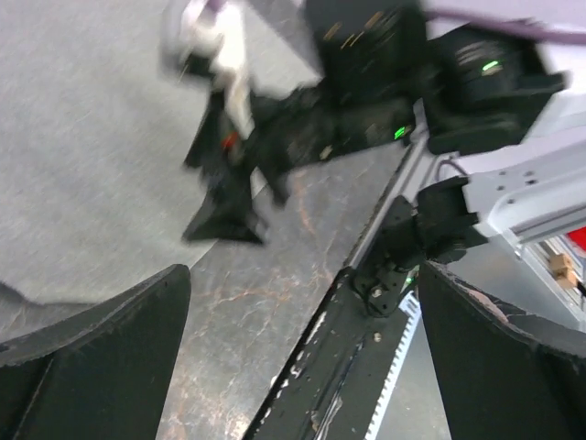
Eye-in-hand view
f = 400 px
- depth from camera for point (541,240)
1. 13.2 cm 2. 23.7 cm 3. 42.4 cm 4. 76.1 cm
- 4. 76.1 cm
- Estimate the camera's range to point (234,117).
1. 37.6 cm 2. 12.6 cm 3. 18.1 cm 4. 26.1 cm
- 4. 26.1 cm
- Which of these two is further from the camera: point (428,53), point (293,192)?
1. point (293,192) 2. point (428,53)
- 1. point (293,192)
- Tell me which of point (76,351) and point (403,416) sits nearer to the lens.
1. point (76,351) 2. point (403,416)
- 1. point (76,351)
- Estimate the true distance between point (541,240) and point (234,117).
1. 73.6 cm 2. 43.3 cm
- 1. 73.6 cm
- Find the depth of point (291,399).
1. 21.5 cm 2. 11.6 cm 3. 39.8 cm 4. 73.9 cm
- 3. 39.8 cm
